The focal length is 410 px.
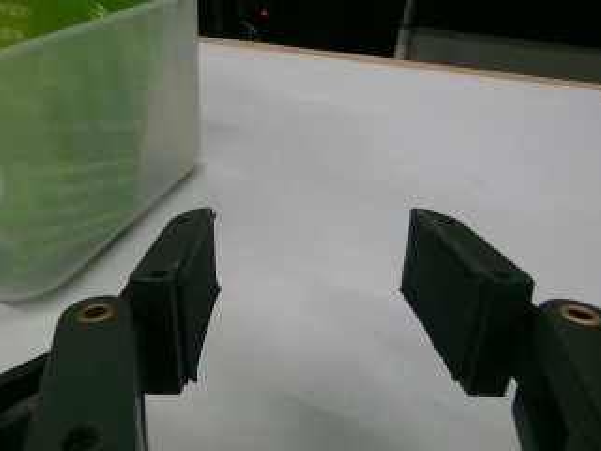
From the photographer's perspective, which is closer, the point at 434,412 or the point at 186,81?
the point at 434,412

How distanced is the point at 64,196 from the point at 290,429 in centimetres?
10.9

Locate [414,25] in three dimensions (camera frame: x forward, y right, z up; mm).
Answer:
(1490, 406, 720)

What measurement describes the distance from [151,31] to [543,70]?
5.082 ft

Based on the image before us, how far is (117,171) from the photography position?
0.161 metres

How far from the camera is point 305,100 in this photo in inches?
12.05

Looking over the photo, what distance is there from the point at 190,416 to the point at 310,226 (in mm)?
100

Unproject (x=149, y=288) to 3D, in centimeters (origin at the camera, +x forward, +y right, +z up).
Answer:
(7.1, -2.7, -1.1)

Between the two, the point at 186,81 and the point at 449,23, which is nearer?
the point at 186,81

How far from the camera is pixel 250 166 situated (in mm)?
234

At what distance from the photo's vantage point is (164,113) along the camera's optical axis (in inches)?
7.04

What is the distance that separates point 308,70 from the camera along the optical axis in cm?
35.5

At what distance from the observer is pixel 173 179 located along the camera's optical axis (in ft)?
0.673

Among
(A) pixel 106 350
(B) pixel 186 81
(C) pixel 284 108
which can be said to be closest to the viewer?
(A) pixel 106 350

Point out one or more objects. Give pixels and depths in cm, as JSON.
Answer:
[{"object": "translucent wall", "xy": [74, 158], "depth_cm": 13.7}]

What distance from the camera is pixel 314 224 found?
19.6 cm

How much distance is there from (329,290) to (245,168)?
0.324 feet

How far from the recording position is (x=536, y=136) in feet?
0.889
